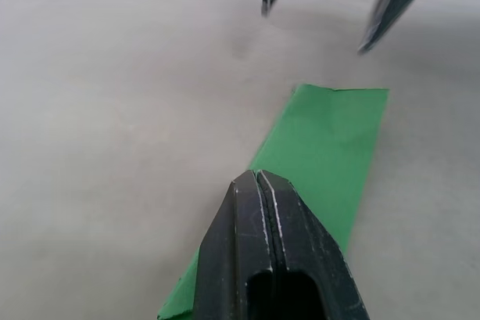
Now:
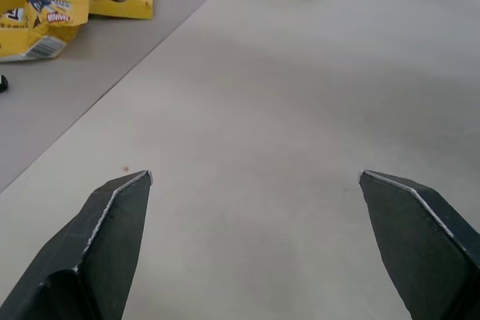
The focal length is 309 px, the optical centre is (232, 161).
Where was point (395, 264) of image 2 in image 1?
on the gripper
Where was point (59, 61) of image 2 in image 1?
out of view
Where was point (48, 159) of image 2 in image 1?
out of view
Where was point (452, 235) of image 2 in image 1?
on the gripper
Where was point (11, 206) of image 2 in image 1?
out of view
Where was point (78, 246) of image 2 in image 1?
on the gripper
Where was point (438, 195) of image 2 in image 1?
on the gripper
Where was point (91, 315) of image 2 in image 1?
on the gripper
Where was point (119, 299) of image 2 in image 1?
on the gripper
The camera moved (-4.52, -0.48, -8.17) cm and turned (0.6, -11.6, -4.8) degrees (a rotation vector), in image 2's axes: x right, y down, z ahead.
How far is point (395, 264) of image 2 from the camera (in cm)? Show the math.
Match in image 1: it moves with the camera, so can't triangulate
Depth ≈ 8.2 cm
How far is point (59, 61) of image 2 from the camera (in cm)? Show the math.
Match in image 1: out of view, so can't triangulate
Depth ≈ 27.0 cm
